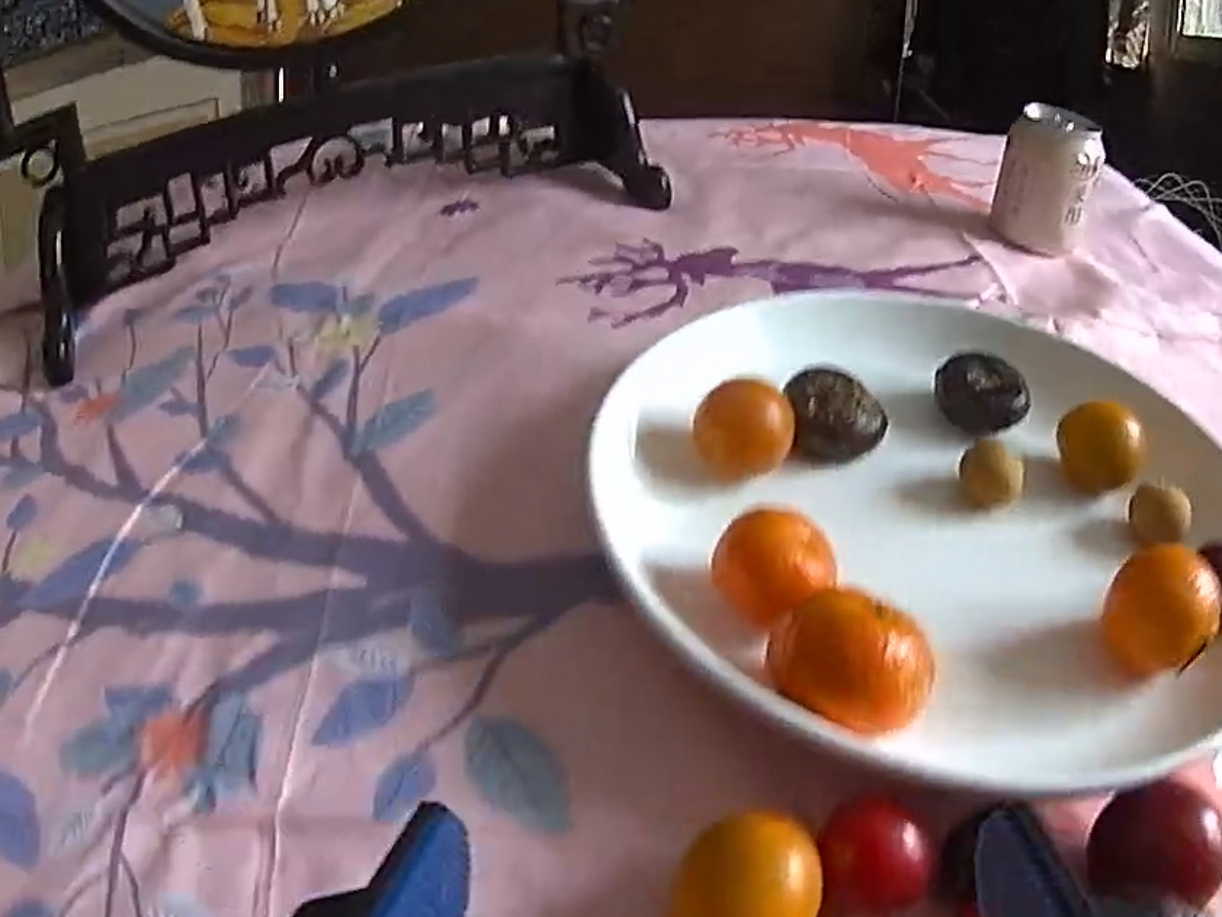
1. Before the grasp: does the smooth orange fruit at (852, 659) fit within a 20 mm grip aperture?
No
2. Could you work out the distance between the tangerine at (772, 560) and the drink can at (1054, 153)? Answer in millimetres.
393 mm
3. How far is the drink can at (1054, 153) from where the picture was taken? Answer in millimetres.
482 mm
